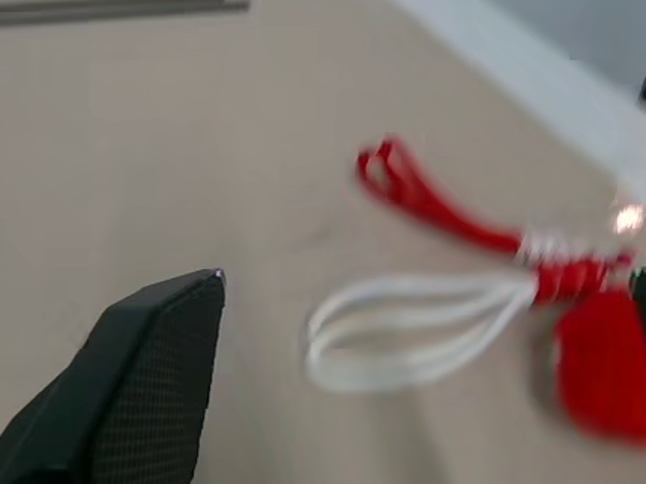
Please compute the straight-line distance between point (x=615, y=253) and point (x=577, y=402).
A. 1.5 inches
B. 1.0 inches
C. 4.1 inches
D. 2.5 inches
C. 4.1 inches

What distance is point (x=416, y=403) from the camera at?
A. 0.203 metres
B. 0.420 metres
A. 0.203 metres

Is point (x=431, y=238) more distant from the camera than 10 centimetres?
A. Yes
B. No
A. Yes

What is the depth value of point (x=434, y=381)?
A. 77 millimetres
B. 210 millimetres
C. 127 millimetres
B. 210 millimetres

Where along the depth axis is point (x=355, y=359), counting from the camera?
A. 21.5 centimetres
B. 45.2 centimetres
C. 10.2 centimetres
A. 21.5 centimetres

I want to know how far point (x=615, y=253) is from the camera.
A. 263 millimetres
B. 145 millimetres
A. 263 millimetres

